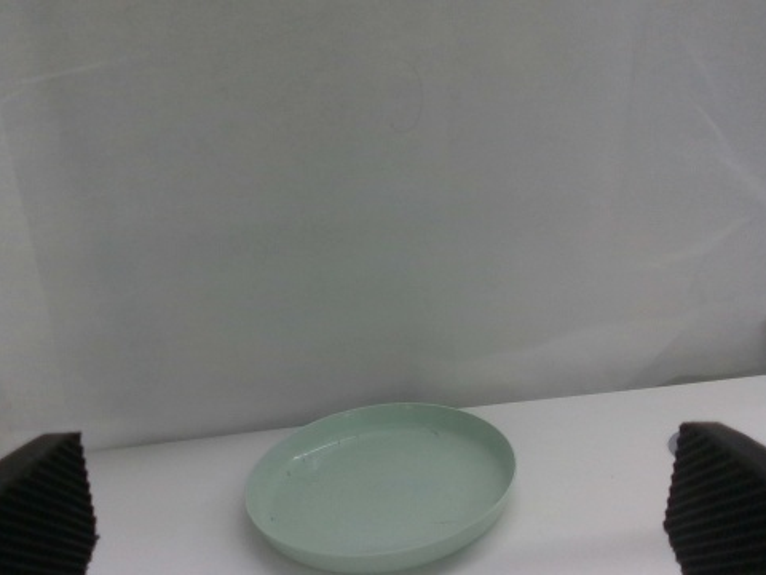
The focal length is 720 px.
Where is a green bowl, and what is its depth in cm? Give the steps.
Pixel: (380, 487)
Edges: (248, 511), (514, 467)
Apparent size = √((514 − 248)² + (511 − 467)²) = 270 px
True size ≈ 18.2 cm
Distance = focal length × true size ÷ apparent size = 720 × 18.2 ÷ 270 = 48.5 cm
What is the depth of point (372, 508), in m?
0.484
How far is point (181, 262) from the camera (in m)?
0.585
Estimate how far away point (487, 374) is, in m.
0.632
